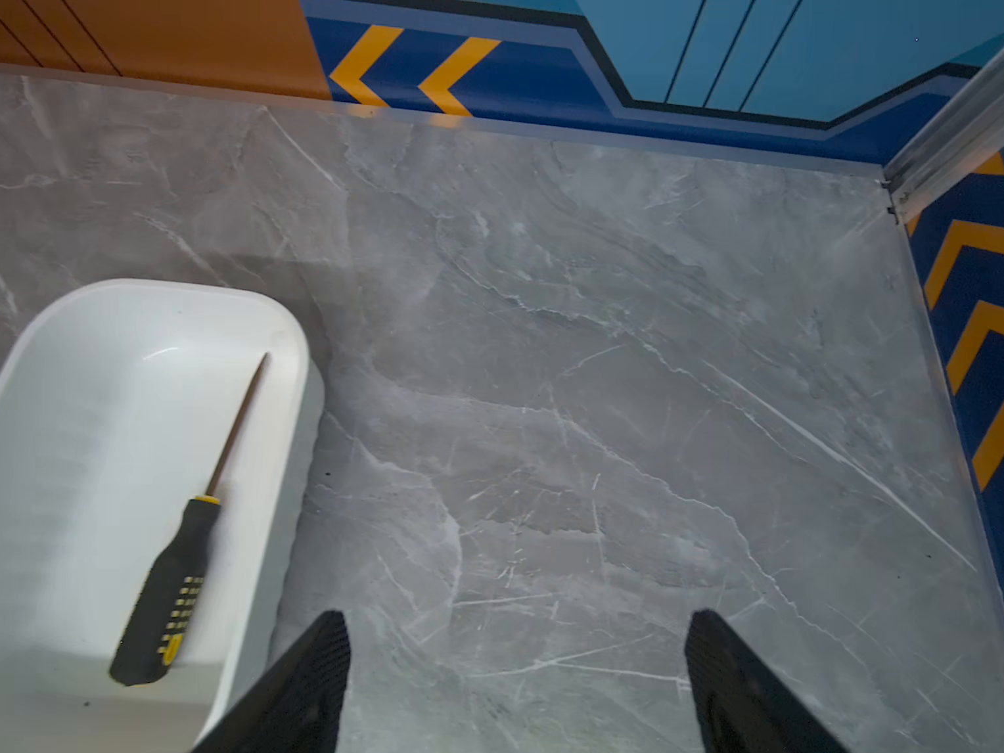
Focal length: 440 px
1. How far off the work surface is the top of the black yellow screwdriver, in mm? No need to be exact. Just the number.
32
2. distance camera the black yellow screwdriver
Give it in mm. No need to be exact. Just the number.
243
